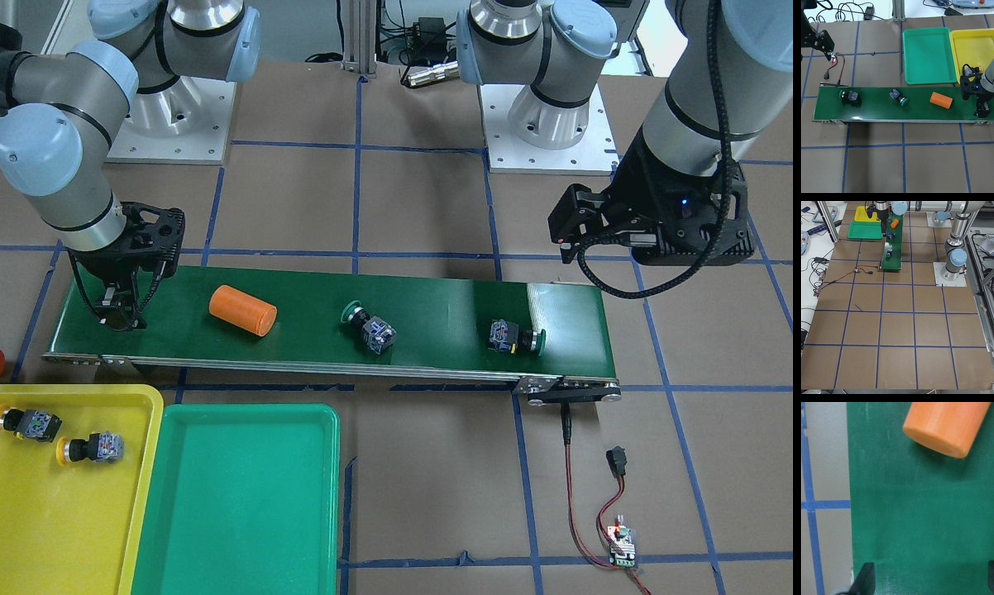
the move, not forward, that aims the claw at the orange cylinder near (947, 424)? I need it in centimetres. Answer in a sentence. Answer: Aiming the tool tip at the orange cylinder near (947, 424) without moving forward requires 0.7 centimetres to the right and 10.7 centimetres up.
